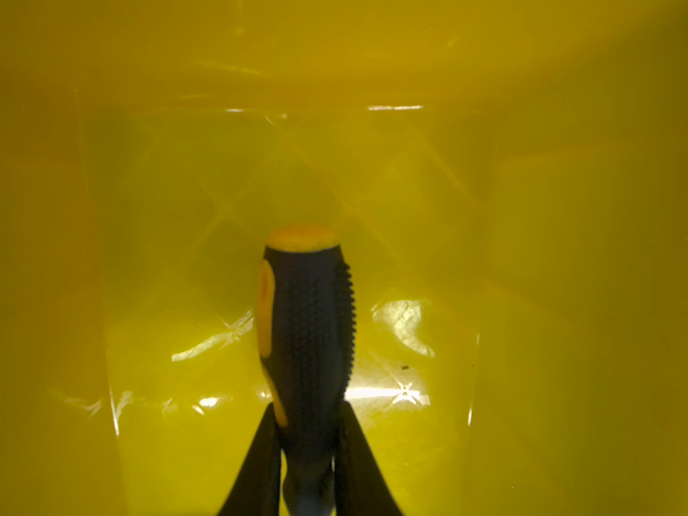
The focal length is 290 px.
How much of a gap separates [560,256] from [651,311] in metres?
0.022

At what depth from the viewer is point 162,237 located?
0.109m

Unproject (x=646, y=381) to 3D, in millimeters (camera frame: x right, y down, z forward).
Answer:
(64, 25, 71)

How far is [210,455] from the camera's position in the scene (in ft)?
0.433

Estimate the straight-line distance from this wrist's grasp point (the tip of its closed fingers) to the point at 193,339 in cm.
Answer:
6.1

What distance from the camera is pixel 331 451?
7.1 cm

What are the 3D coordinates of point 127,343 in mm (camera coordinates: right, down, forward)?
(-92, 34, 113)

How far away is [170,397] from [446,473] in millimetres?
132

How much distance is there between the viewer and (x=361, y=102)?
4.08 inches

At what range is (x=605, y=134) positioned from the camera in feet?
0.240

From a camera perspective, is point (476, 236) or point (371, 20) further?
point (476, 236)

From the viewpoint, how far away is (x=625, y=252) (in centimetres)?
7.2

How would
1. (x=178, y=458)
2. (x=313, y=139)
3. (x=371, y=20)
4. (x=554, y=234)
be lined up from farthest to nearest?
(x=178, y=458), (x=313, y=139), (x=554, y=234), (x=371, y=20)

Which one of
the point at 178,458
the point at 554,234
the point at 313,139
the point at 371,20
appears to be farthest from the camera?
the point at 178,458

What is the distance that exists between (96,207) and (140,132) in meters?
0.031

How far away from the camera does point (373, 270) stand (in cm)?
12.2

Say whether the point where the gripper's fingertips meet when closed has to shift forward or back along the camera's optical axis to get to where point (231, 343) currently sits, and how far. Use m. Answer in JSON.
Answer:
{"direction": "forward", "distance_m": 0.026}

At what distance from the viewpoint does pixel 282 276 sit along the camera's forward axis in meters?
0.065

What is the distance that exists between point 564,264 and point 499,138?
0.047 metres

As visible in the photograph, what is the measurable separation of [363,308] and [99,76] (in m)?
0.116

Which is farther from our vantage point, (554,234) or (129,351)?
(129,351)

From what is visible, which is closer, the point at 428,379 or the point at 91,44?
the point at 91,44

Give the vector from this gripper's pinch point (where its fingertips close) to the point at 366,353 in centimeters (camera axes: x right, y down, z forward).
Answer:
(2.1, -1.1, 3.4)

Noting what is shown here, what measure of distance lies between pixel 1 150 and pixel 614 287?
0.153m

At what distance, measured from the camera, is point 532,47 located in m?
0.075

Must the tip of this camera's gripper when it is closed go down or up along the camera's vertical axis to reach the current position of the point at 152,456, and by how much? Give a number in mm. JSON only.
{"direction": "down", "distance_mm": 38}

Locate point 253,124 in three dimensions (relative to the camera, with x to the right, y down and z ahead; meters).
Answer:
(-0.034, -0.047, 0.105)
